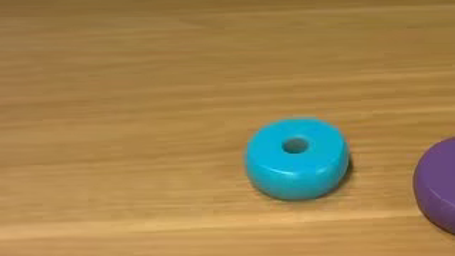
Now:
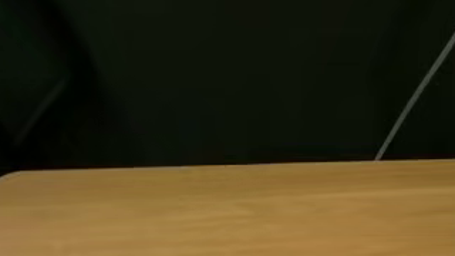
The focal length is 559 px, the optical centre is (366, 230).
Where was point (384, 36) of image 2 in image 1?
out of view
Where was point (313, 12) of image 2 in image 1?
out of view
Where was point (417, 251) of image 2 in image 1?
[407, 57]
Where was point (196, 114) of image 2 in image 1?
out of view
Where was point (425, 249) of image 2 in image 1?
[418, 56]
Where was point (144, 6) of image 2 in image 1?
out of view
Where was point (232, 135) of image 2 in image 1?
out of view
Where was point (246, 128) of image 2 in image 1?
out of view
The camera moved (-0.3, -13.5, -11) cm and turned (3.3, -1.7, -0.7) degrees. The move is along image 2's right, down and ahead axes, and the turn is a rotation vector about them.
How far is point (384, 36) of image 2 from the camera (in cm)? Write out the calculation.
Same point in image 1: out of view, so can't triangulate
Depth by eye ~ 68.9 cm
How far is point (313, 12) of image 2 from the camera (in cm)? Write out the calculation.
Same point in image 1: out of view, so can't triangulate
Depth by eye ~ 66.6 cm
